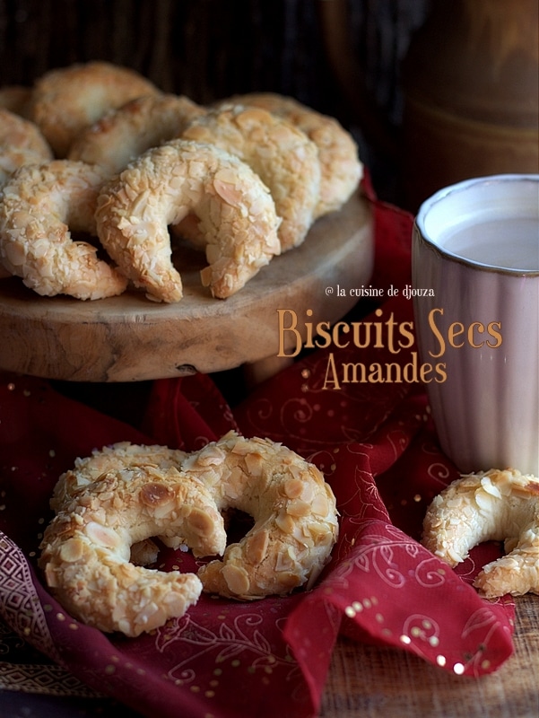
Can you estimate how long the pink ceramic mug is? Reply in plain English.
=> Along its longest axis, the pink ceramic mug measures 11.0 cm.
